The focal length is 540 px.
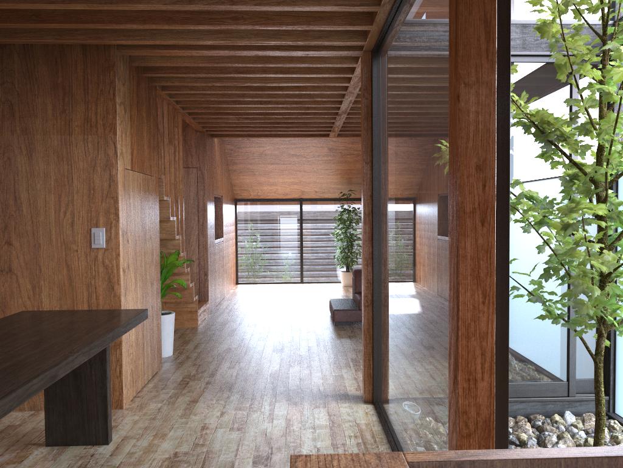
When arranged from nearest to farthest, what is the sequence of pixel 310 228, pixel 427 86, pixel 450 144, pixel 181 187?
1. pixel 450 144
2. pixel 427 86
3. pixel 181 187
4. pixel 310 228

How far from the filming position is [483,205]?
1436mm

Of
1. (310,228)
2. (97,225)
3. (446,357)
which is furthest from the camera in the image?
(310,228)

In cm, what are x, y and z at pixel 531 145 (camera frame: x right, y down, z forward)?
(140, -61, 357)

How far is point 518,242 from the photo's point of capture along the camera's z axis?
11.8 feet

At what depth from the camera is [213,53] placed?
3507 millimetres

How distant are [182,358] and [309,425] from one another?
1.91 m

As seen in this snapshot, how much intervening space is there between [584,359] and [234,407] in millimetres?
2387

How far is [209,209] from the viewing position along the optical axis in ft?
22.8

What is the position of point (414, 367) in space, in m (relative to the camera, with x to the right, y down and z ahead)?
(0.42, 0.58, 2.39)

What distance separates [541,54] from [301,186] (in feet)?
20.5

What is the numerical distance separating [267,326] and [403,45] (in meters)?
4.11

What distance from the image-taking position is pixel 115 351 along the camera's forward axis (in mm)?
3470

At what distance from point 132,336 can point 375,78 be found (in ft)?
7.73

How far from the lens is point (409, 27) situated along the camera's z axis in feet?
8.00

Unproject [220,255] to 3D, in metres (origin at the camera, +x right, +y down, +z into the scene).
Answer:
(-1.46, 0.26, 7.88)

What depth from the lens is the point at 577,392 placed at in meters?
3.69

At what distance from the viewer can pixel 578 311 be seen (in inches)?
92.8

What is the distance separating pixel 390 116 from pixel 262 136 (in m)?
4.47

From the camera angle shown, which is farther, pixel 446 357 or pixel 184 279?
pixel 184 279

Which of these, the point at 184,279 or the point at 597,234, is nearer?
the point at 597,234

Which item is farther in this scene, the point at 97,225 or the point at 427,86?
the point at 97,225

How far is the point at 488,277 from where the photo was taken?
4.74 ft
